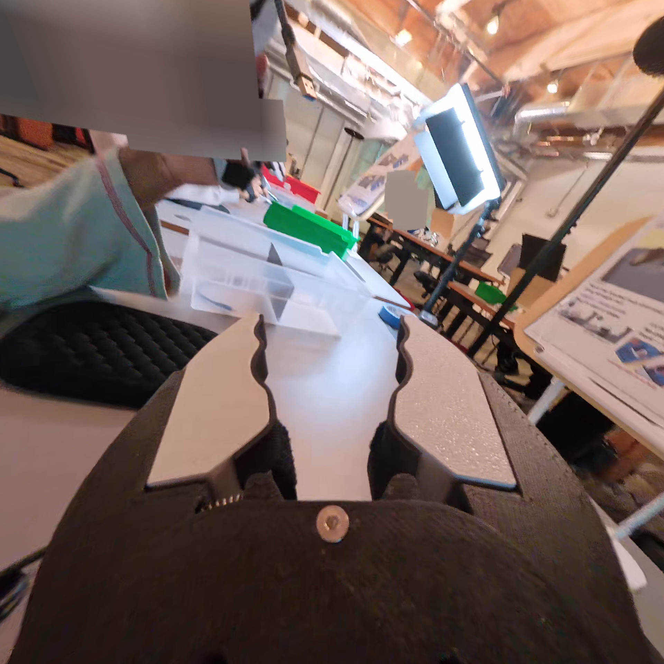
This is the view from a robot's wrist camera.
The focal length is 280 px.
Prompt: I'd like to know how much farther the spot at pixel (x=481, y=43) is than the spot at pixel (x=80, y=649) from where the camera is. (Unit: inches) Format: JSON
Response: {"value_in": 151}

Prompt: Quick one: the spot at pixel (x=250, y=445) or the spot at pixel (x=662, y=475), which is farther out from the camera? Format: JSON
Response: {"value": "spot at pixel (x=662, y=475)"}

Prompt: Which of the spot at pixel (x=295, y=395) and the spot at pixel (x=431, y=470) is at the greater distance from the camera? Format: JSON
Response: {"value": "spot at pixel (x=295, y=395)"}

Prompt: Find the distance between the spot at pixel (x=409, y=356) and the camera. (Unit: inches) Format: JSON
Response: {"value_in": 4}

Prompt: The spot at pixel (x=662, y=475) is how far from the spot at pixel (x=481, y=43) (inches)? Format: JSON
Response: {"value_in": 217}

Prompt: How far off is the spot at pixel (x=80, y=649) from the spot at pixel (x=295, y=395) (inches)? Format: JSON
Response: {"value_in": 12}

